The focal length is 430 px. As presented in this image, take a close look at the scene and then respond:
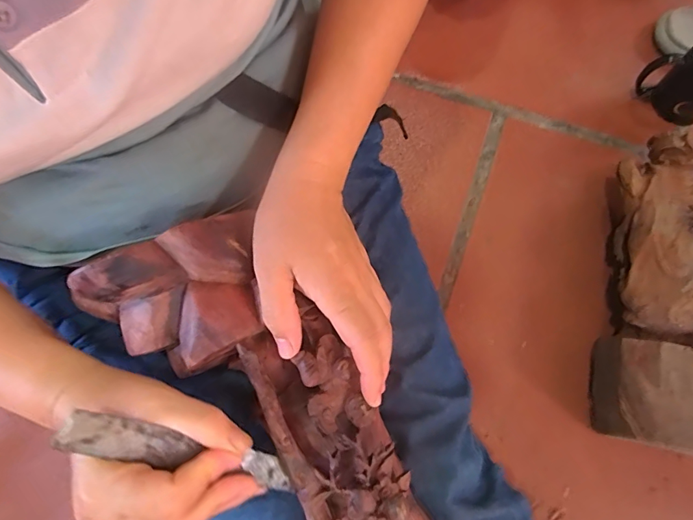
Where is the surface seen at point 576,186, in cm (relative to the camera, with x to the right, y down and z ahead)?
(32.0, -10.2, 56.9)

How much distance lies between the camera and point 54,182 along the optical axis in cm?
28.8

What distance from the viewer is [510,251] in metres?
0.554

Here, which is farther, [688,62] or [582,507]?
[688,62]

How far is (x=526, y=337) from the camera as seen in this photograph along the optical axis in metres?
0.506

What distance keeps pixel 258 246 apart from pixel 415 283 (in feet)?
0.496

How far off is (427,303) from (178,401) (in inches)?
8.01

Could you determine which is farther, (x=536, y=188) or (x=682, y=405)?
(x=536, y=188)

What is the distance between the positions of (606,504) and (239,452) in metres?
0.436

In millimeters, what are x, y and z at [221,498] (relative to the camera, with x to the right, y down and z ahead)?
(-70, 135, 247)

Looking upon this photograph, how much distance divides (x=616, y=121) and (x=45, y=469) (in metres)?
0.859

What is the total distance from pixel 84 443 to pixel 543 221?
54.4cm

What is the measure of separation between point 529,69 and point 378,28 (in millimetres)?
442

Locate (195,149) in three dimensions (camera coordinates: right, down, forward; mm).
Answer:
(-99, -73, 291)

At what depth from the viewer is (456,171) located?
1.931ft

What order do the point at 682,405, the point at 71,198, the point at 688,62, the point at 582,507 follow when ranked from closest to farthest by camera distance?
the point at 71,198, the point at 682,405, the point at 582,507, the point at 688,62

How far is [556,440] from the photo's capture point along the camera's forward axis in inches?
18.81

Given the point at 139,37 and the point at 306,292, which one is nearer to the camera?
the point at 139,37

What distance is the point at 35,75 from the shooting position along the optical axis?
0.188 metres

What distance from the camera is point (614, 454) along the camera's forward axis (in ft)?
1.523

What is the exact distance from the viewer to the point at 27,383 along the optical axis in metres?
0.274

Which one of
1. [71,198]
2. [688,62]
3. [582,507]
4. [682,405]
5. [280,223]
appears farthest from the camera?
[688,62]

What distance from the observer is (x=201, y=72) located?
23.1cm
